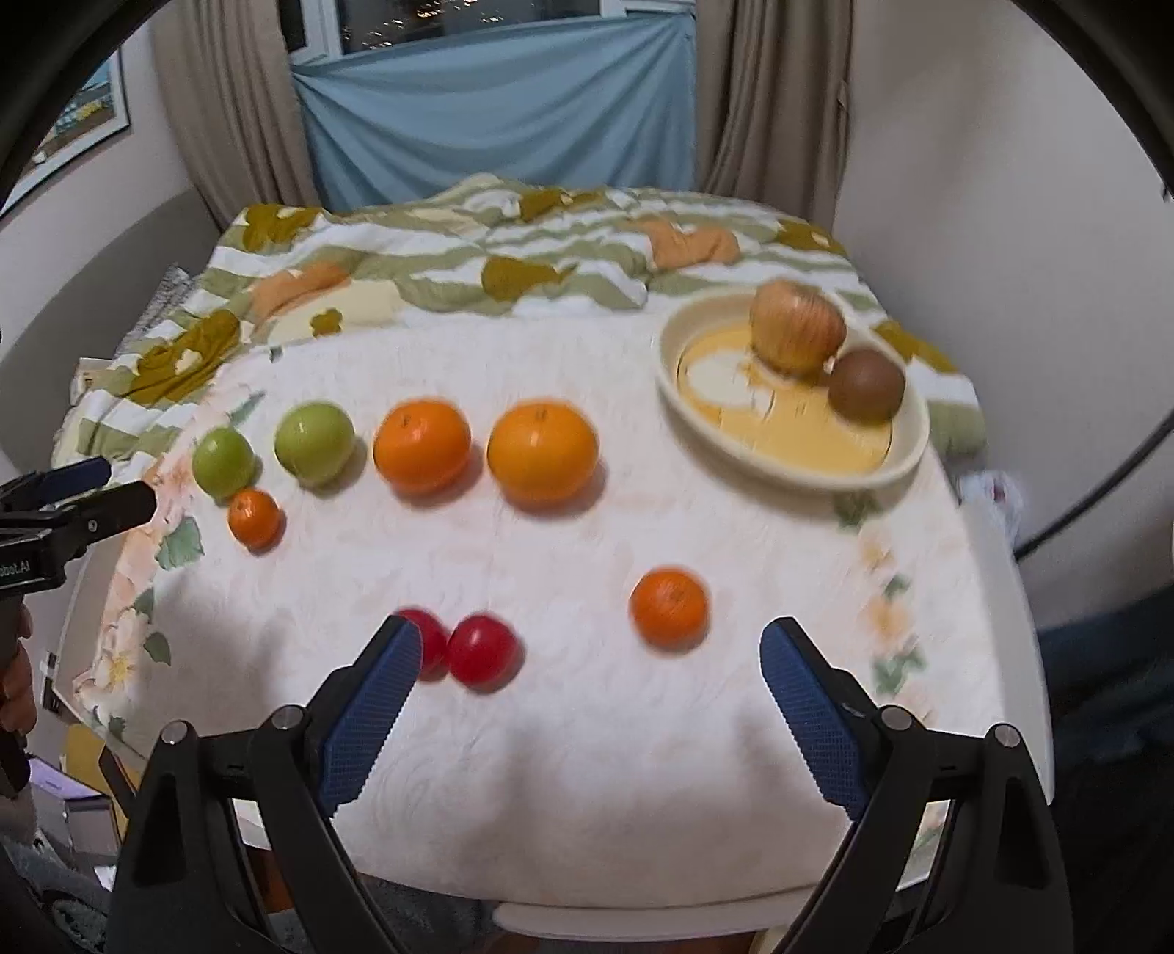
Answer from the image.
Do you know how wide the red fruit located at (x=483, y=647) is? 2.9 cm.
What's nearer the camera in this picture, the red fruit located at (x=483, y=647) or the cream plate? The red fruit.
